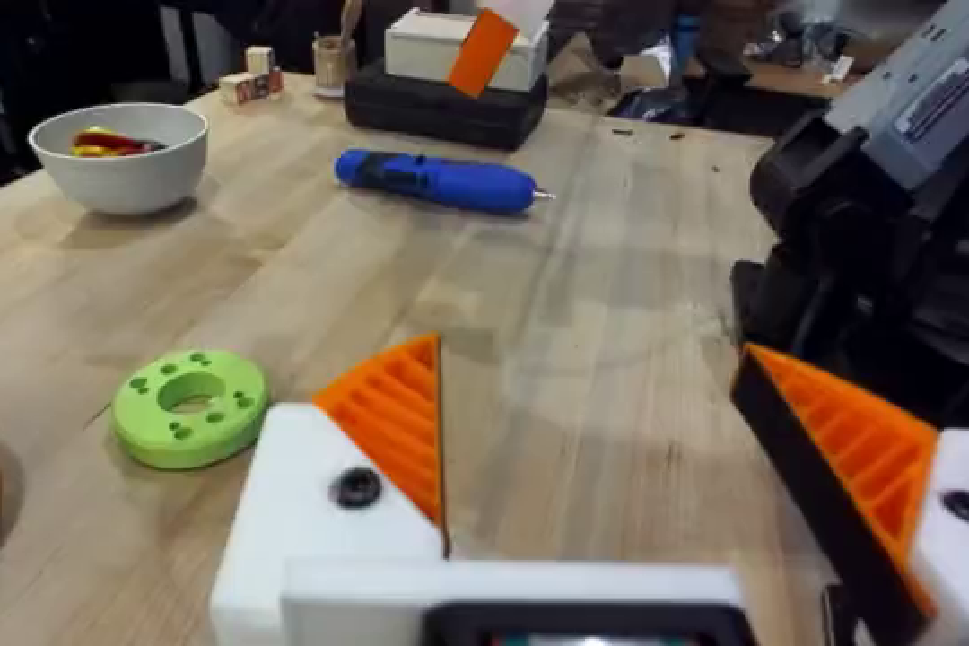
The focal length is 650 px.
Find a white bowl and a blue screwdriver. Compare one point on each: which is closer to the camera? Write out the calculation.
White bowl: at (131, 185), depth ≈ 56.3 cm
Blue screwdriver: at (467, 185), depth ≈ 62.9 cm
Comparison: 56.3 < 62.9
Closer: white bowl
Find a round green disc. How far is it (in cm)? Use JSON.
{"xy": [187, 406], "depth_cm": 40.3}
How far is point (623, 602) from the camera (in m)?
0.100
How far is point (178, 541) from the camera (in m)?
0.328
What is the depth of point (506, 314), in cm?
50.5
